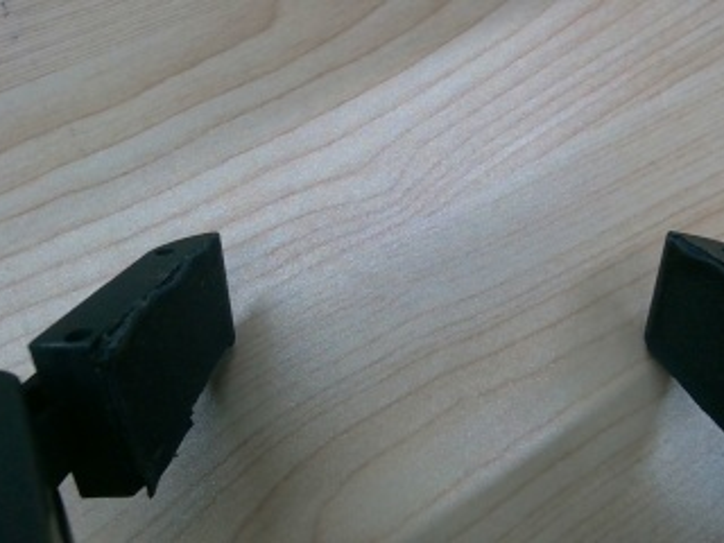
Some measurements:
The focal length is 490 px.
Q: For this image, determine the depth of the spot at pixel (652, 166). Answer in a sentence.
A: The distance between the camera and the spot at pixel (652, 166) comes out to 114 millimetres.
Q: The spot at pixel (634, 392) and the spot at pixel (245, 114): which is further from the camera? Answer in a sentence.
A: In this photo, of the spot at pixel (634, 392) and the spot at pixel (245, 114), the more distant one is the spot at pixel (245, 114).
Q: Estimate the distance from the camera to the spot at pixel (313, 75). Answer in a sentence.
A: In camera coordinates, the spot at pixel (313, 75) has a depth of 131 millimetres.
